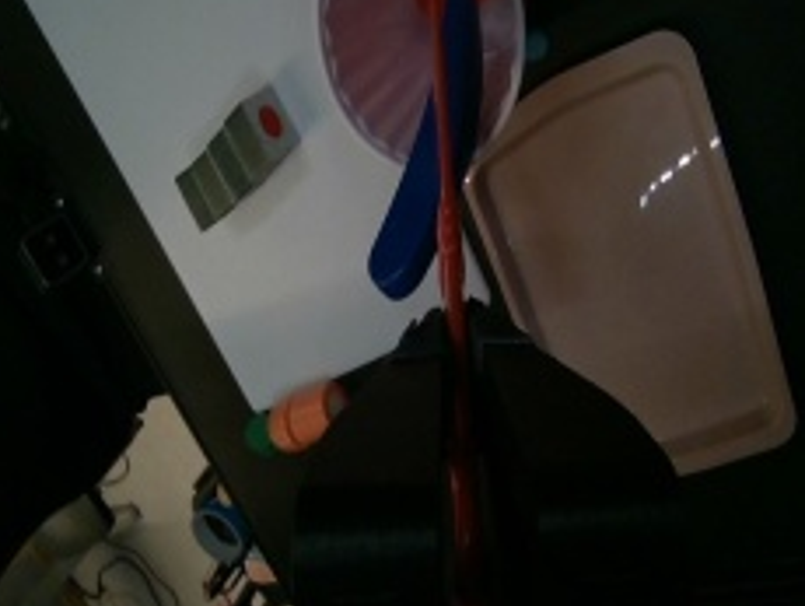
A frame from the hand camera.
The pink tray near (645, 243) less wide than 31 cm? Yes.
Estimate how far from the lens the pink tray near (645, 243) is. 34.3 cm.
